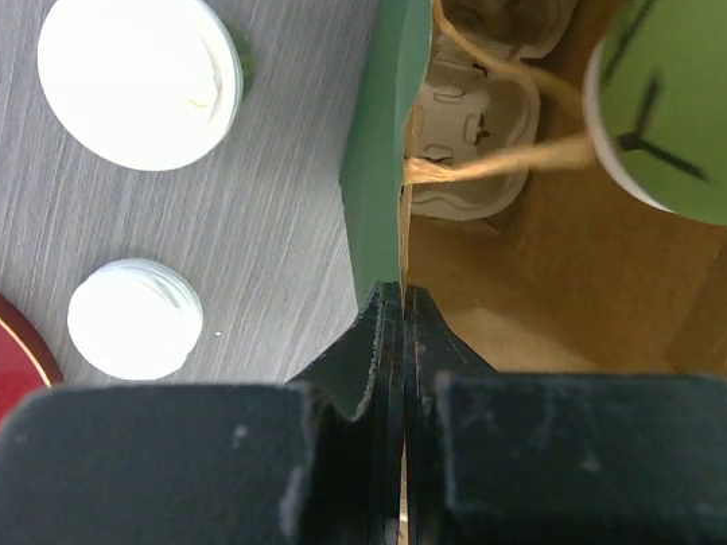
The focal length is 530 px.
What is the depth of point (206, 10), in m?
0.240
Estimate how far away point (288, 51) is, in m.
0.348
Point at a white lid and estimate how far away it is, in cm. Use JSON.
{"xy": [137, 61], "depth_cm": 23.6}
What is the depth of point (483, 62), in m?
0.331
